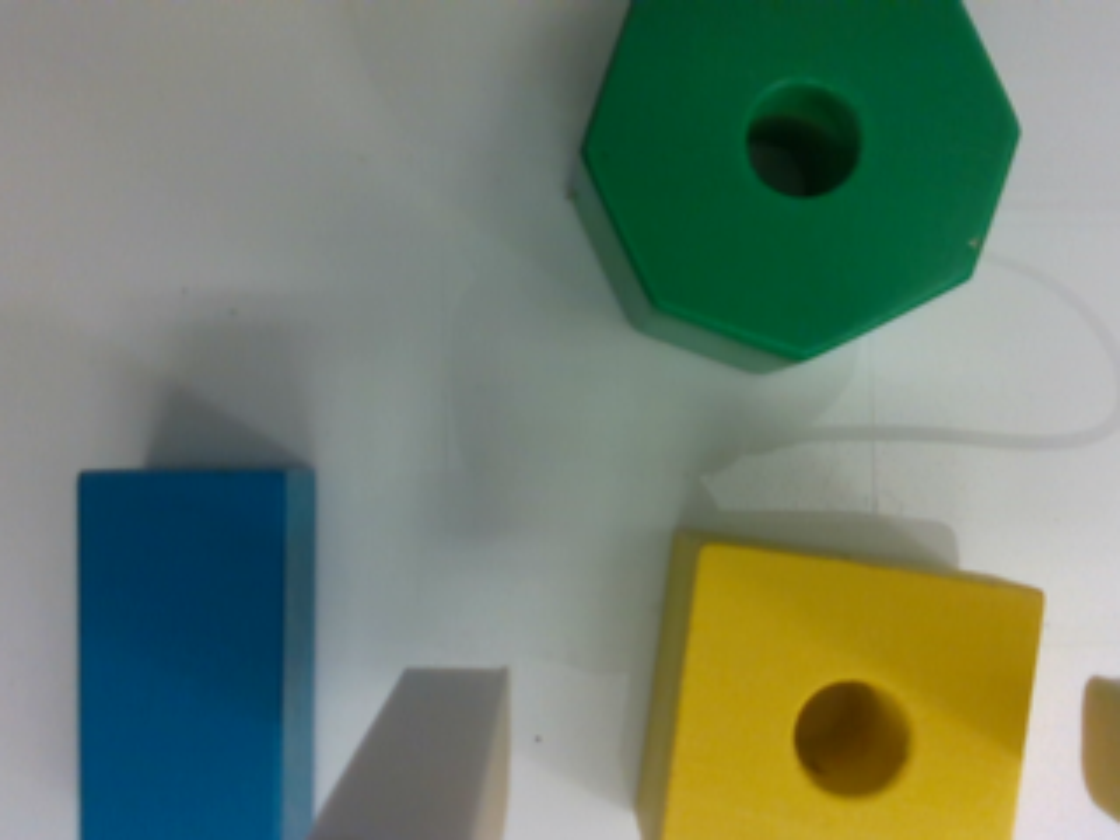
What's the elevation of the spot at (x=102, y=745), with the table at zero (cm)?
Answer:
2.8
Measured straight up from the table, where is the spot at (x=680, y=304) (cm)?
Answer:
2.9
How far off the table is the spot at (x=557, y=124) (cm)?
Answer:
0.0
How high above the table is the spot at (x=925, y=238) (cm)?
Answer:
3.0
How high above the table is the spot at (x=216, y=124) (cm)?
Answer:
0.0
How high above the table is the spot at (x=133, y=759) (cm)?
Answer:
2.8
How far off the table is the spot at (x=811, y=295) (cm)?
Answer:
3.0
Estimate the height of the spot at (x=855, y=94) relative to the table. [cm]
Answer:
2.9
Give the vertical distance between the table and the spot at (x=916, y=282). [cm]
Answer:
3.0
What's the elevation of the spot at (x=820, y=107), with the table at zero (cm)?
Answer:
2.4
